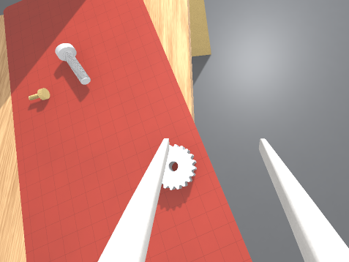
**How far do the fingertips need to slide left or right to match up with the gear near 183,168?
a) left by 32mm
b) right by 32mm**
a

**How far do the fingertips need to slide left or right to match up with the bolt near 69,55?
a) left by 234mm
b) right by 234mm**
a

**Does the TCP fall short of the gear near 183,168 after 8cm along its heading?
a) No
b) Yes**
b

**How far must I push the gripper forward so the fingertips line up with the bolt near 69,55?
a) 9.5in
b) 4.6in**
a

